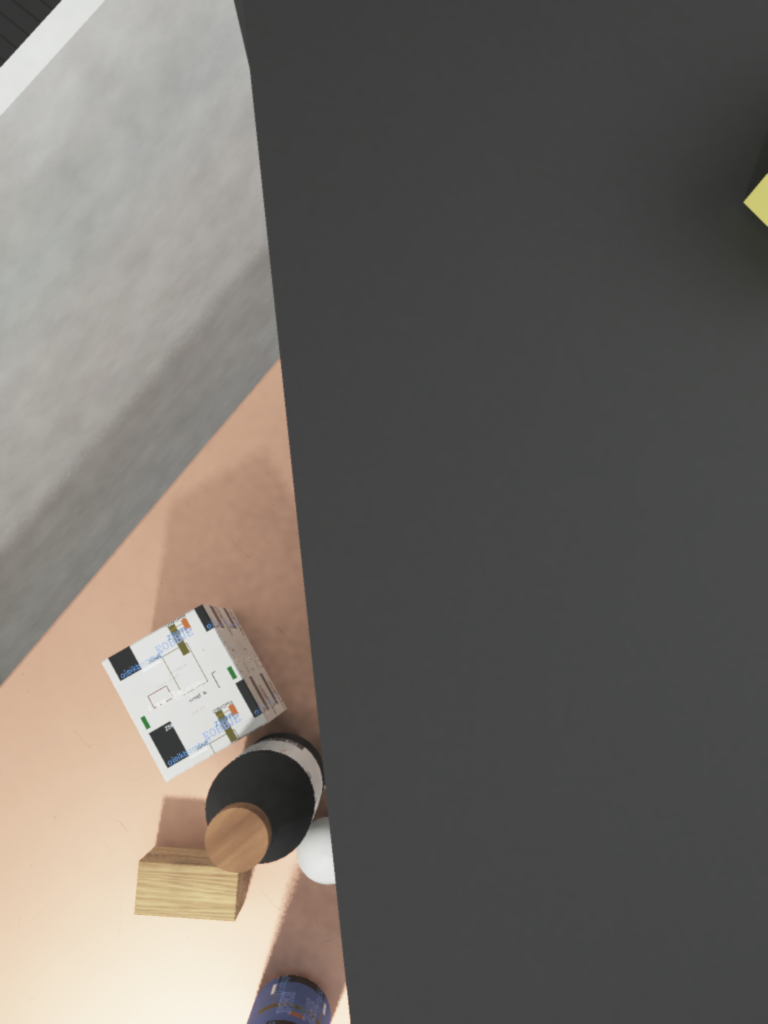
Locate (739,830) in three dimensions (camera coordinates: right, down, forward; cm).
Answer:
(6.2, 5.6, 18.8)

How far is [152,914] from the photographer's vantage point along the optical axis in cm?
68.0

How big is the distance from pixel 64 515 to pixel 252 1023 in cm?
73.1

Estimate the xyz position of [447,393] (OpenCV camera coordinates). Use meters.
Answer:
(0.012, -0.022, 0.197)

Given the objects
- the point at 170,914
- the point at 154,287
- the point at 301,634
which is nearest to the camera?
the point at 170,914

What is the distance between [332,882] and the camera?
0.70 metres

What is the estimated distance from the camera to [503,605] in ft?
0.63

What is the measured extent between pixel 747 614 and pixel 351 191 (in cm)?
10.6

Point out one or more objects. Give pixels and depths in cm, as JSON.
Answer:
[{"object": "block", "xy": [187, 886], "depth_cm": 68.2}]

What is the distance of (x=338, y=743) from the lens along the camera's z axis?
0.623ft

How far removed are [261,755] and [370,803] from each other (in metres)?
0.43

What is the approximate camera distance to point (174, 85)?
78.9 centimetres

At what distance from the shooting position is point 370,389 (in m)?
0.20

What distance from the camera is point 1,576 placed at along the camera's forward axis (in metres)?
1.21

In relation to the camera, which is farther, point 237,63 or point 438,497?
point 237,63

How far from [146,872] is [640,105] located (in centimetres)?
60.2

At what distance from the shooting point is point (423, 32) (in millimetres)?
205

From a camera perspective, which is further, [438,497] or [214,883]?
[214,883]
